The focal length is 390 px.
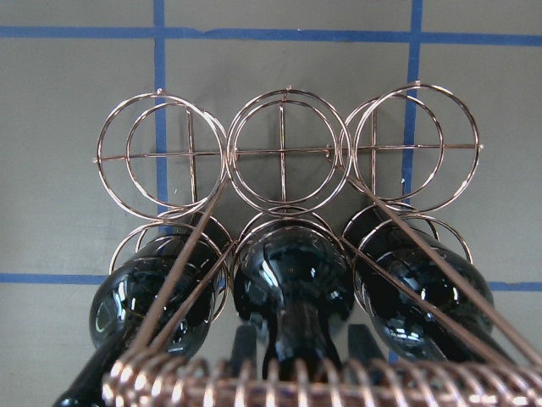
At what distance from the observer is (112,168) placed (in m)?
0.382

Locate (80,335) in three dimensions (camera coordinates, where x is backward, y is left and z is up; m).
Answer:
(-0.408, 0.204, -0.141)

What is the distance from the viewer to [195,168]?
380mm

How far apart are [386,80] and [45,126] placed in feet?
1.080

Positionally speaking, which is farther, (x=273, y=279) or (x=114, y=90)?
(x=114, y=90)

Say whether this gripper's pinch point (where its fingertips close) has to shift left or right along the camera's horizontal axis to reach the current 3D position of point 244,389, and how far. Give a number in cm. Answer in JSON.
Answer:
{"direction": "left", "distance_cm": 1.9}

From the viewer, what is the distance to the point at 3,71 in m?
0.367

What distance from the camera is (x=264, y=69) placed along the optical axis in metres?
0.367

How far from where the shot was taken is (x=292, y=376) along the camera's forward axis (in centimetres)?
13.0

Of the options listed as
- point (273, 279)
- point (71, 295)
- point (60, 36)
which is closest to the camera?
point (273, 279)

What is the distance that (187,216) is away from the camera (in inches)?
13.90

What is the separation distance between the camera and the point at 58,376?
41.5 cm

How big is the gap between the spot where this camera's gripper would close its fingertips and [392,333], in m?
0.101

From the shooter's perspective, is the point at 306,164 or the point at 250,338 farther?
the point at 306,164

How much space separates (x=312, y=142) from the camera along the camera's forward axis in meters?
0.376

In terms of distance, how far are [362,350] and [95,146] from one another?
33.4 centimetres

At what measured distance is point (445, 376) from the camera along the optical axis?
121 mm

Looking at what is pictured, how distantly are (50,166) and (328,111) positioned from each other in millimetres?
275

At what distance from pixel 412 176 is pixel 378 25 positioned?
145 mm

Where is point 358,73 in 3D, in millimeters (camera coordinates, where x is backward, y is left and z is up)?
(-368, -78, 120)

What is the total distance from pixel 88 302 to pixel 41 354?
0.265 ft

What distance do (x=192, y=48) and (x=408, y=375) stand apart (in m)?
0.333

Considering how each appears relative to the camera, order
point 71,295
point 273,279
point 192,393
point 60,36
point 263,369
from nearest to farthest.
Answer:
point 192,393, point 263,369, point 273,279, point 60,36, point 71,295

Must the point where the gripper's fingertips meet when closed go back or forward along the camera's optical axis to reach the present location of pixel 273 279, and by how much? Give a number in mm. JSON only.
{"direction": "forward", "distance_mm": 28}

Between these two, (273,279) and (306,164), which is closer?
(273,279)

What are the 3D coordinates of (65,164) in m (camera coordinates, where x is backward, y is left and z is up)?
(-0.381, 0.205, 0.036)

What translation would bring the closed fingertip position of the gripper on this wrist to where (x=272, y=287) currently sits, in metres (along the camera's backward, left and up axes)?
(-0.026, 0.013, 0.019)
